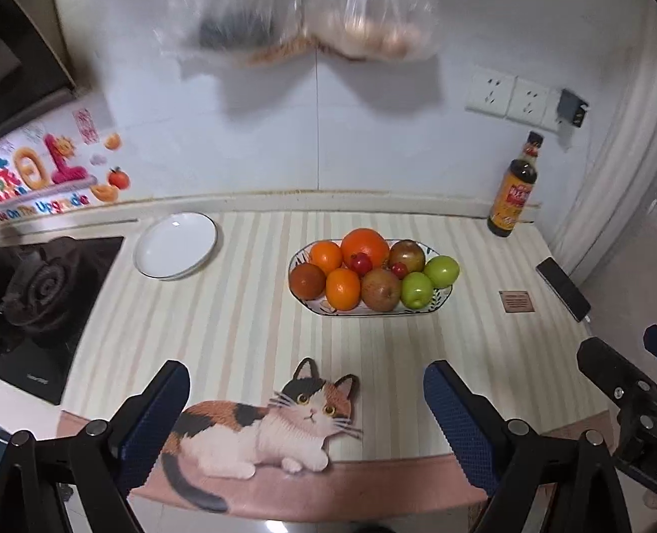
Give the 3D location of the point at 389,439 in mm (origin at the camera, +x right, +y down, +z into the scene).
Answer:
(85, 230, 359)

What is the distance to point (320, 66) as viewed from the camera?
41.6 cm

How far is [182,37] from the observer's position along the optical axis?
0.846 ft

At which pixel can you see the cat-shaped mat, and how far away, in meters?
[263, 426], 0.366 meters

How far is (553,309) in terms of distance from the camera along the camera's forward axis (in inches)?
19.49

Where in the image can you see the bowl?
(433,303)

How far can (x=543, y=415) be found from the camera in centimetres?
36.4

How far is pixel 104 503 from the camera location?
0.037 metres

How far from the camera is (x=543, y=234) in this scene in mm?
662

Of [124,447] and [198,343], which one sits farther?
[198,343]

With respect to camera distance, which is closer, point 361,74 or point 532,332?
point 361,74

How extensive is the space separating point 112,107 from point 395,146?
0.544 meters

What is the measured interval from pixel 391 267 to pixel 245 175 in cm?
33.4

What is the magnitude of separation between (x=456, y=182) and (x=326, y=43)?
396 mm

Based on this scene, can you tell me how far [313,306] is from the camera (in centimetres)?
47.1

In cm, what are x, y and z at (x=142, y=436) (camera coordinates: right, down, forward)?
(-5.4, 5.0, 6.8)

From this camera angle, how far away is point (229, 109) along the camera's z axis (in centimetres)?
46.5

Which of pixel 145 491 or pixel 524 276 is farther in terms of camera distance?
pixel 524 276

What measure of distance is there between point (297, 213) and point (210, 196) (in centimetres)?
19.0
